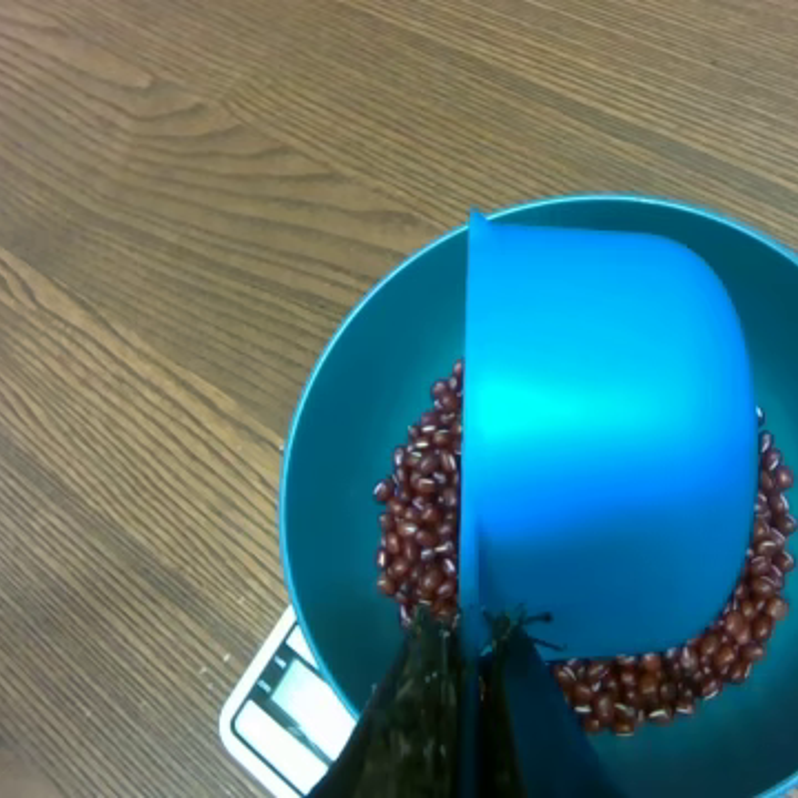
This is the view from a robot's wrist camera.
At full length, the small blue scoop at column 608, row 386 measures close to 7.4 centimeters.
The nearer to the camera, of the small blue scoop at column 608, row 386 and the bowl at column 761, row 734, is the small blue scoop.
